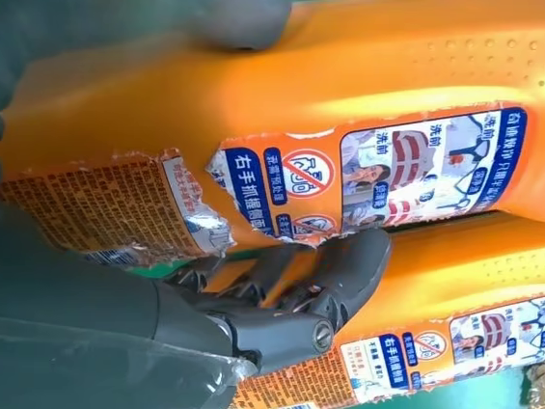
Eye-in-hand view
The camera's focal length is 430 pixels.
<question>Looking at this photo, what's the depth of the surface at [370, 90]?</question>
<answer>Around 0.106 metres.</answer>
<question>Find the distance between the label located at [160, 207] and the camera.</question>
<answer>I'd estimate 0.120 metres.</answer>
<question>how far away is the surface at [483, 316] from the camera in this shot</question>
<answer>Estimated at 0.149 metres.</answer>
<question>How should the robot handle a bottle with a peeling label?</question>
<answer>Grip it firmly but gently around its sides, avoiding the loose label edges.</answer>
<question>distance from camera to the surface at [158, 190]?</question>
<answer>The surface at [158, 190] sits about 0.117 metres away.</answer>
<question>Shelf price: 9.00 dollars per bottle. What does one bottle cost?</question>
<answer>9.00 dollars</answer>
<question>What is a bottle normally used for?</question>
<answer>Holding and pouring liquids</answer>
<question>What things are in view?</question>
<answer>Orange plastic bottles with worn printed labels and a dark robotic hand are in view.</answer>
